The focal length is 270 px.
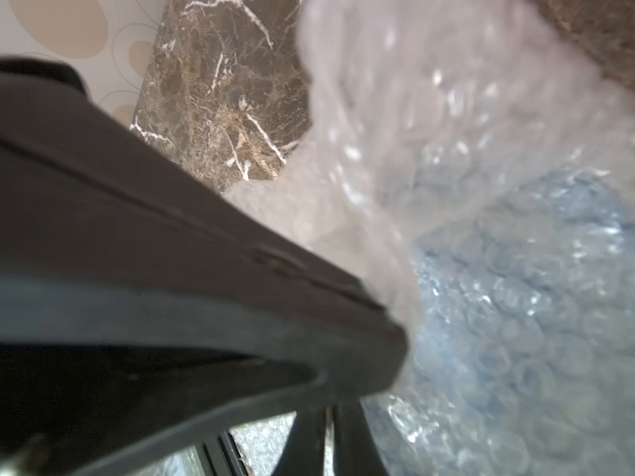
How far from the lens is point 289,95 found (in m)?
0.230

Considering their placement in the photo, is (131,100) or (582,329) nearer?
(582,329)

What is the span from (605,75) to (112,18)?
2.058 feet

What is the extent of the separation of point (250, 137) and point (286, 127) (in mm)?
49

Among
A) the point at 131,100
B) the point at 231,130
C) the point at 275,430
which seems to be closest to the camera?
the point at 275,430

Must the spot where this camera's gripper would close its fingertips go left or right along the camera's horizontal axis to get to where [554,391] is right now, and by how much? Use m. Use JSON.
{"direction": "right", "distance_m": 0.097}

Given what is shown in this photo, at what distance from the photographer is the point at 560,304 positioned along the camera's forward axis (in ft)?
0.359

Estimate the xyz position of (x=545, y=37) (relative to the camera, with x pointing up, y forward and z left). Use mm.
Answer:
(89, 121, -109)

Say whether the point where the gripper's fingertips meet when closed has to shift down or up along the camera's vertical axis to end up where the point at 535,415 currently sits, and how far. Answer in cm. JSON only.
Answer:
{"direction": "down", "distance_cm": 2.3}

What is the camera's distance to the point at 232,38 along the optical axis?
293 millimetres

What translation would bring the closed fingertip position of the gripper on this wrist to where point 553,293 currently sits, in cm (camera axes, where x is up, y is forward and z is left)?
(2.7, 1.6, -9.7)

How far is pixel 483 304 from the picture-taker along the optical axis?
5.02 inches

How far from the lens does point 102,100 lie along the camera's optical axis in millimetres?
494

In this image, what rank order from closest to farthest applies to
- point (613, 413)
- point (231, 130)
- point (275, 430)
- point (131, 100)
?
point (613, 413)
point (275, 430)
point (231, 130)
point (131, 100)

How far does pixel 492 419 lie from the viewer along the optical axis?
0.404ft

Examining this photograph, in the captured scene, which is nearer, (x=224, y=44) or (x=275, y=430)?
(x=275, y=430)

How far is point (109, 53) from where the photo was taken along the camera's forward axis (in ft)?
1.529

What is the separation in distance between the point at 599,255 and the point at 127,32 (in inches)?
25.87

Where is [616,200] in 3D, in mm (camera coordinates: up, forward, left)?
(14, 100, -118)

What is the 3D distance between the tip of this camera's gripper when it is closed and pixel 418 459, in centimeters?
9.3

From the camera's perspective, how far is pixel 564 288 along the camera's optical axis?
109 millimetres

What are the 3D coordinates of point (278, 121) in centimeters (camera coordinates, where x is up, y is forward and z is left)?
(9.6, 23.7, 3.4)

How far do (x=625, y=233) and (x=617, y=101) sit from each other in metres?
0.052

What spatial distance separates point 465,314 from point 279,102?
0.692 feet

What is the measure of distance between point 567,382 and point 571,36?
142mm

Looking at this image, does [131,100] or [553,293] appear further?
[131,100]

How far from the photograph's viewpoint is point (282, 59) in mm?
238
